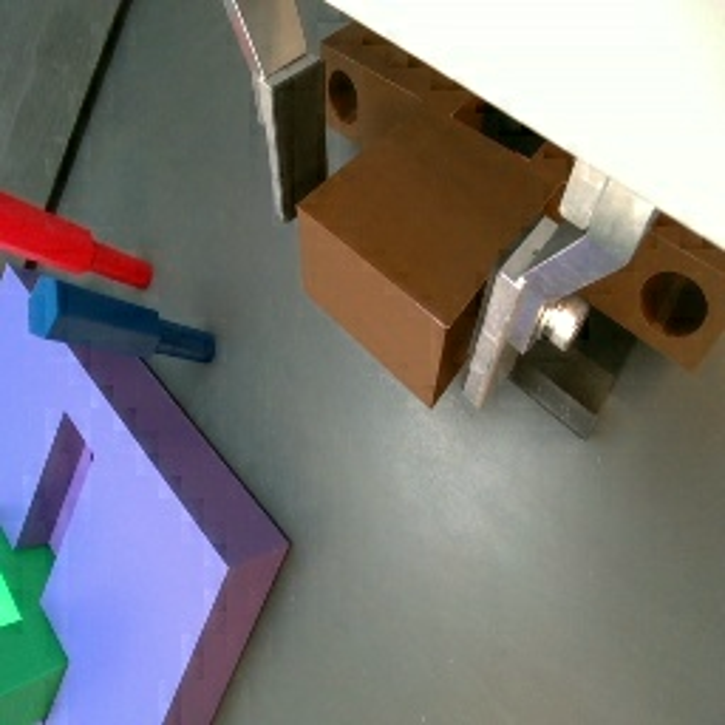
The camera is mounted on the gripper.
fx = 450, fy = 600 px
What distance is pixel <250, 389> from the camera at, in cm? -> 26.6 centimetres
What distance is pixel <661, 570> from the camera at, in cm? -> 17.4 centimetres
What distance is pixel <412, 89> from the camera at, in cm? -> 18.4 centimetres
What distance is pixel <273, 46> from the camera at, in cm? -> 14.4 centimetres
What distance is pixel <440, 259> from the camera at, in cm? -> 13.6 centimetres
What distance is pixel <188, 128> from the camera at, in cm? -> 30.7 centimetres
